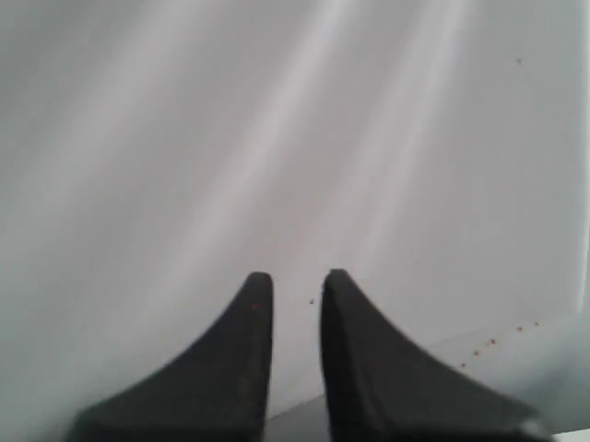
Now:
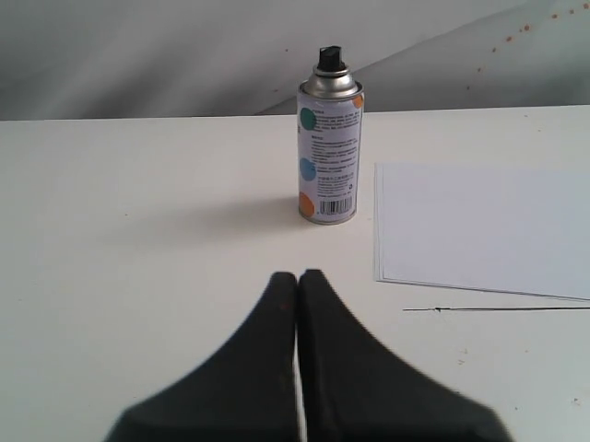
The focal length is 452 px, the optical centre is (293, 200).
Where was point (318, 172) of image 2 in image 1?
out of view
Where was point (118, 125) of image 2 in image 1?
out of view
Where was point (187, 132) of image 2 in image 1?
out of view
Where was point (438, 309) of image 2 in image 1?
out of view
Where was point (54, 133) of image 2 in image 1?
out of view
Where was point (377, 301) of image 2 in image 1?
out of view
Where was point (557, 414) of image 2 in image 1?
out of view
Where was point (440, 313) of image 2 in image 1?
out of view
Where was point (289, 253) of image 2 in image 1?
out of view
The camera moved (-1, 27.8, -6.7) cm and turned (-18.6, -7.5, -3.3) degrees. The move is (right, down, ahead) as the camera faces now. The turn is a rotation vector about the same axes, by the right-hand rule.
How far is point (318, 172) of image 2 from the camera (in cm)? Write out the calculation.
In image 1: out of view, so can't triangulate
Estimated depth ≈ 42.3 cm
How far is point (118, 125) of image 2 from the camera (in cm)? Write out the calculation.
In image 1: out of view, so can't triangulate
Estimated depth ≈ 67.3 cm
